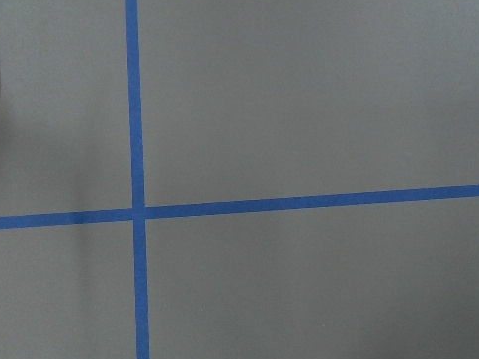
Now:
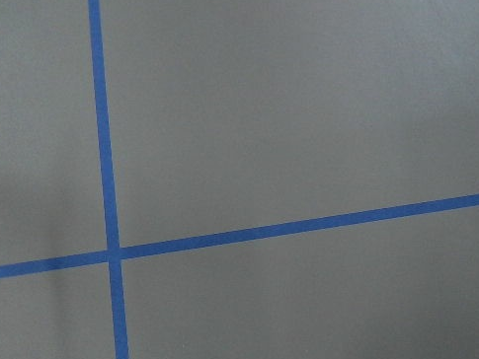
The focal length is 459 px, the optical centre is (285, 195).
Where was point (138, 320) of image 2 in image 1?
[159, 280]
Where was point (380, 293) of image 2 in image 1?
[403, 275]
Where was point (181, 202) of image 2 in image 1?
[208, 166]
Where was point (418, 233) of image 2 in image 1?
[448, 217]
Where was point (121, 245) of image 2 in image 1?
[147, 204]
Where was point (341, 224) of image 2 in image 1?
[369, 201]
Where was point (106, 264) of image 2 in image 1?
[130, 222]
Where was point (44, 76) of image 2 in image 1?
[77, 24]
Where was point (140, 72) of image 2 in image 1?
[175, 26]
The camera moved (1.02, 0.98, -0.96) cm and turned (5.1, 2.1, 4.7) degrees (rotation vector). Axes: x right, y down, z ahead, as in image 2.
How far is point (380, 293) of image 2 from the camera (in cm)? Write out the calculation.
Match in image 1: (403, 275)
Lens distortion: small
Corrected for the turn = (403, 275) rotated by (-5.1, -2.1, -4.7) degrees = (395, 307)
Disparity in x = 395 - 380 = 15 px
Pixels from centre = 395 - 285 = 110 px
Depth = (focal length * move right - pixels from centre * move ahead) / disparity = (459 * 1.02 - 110 * (-0.96)) / 15 = (468.18 - (-105.6)) / 15 = 573.78 / 15 = 38.3 cm
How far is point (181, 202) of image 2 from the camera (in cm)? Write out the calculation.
Match in image 1: (208, 166)
Lens distortion: small
Corrected for the turn = (208, 166) rotated by (-5.1, -2.1, -4.7) degrees = (190, 214)
Disparity in y = 214 - 202 = 12 px
Pixels from centre = 214 - 195 = 19 px
Depth = (focal length * move down - pixels from centre * move ahead) / disparity = (459 * 0.98 - 19 * (-0.96)) / 12 = (449.82 - (-18.24)) / 12 = 468.06 / 12 = 39.0 cm
